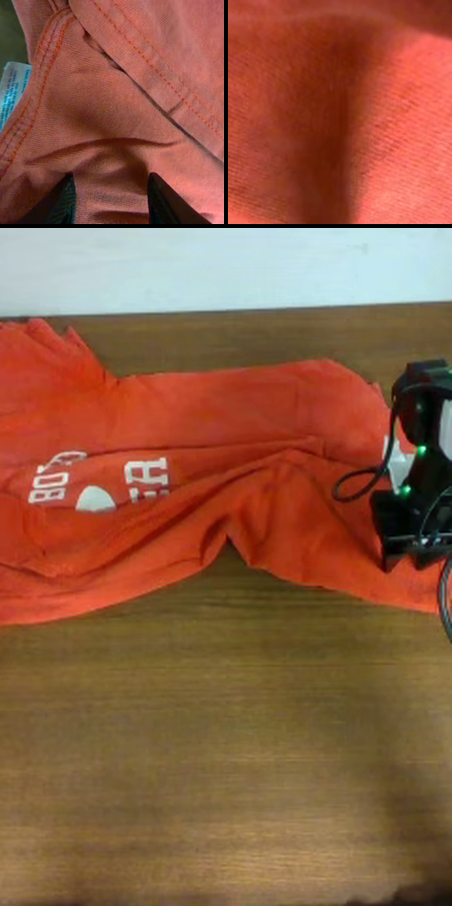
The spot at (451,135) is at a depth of 80 mm.
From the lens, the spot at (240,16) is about 61 mm away.
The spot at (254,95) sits 71 mm from the camera.
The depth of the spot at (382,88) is 72 mm.
